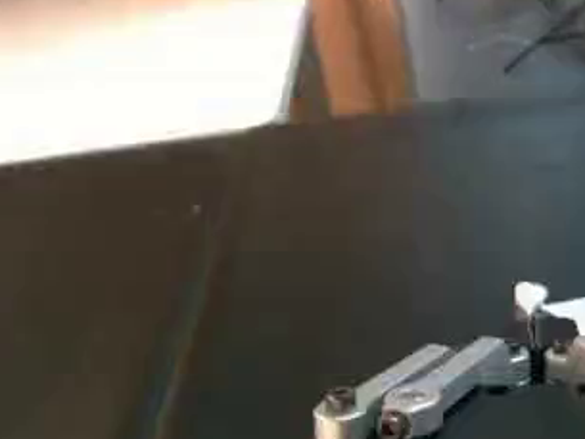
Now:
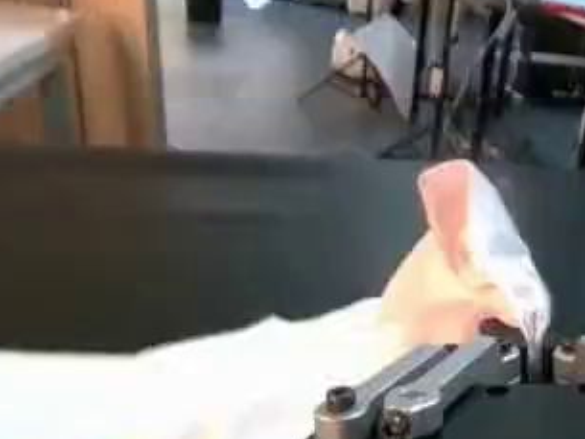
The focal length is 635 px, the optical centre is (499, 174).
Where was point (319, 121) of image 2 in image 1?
[464, 17]
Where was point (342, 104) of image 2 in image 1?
out of view
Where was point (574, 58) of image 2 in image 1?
out of view
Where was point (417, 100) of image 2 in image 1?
out of view
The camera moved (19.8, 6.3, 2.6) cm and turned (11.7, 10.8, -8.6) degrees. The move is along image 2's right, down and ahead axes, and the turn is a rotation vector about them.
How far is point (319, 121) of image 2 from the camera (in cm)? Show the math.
Match in image 1: (464, 17)
Lens distortion: small
Corrected for the turn = (464, 17) rotated by (-11.7, -10.8, 8.6) degrees = (359, 135)
Disparity in x = 359 - 319 = 40 px
Pixels from centre = 359 - 499 = -140 px
Depth = (focal length * move right - pixels from centre * move ahead) / disparity = (635 * 19.8 - (-140) * 2.6) / 40 = (12573 - (-364)) / 40 = 12937 / 40 = 323.4 cm
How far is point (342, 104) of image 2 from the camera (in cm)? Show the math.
Match in image 1: out of view, so can't triangulate
Estimated depth ≈ 354.8 cm
